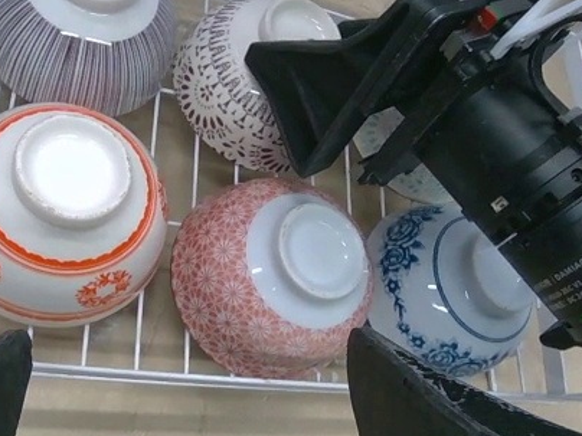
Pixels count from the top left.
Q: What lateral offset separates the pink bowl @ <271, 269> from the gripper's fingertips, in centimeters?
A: right: 3.3
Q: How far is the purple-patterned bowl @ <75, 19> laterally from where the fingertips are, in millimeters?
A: left: 60
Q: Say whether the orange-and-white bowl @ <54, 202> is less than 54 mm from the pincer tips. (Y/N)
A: N
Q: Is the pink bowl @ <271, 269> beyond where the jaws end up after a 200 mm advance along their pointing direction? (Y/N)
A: N
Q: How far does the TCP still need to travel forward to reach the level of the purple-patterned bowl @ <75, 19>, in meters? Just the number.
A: 0.182
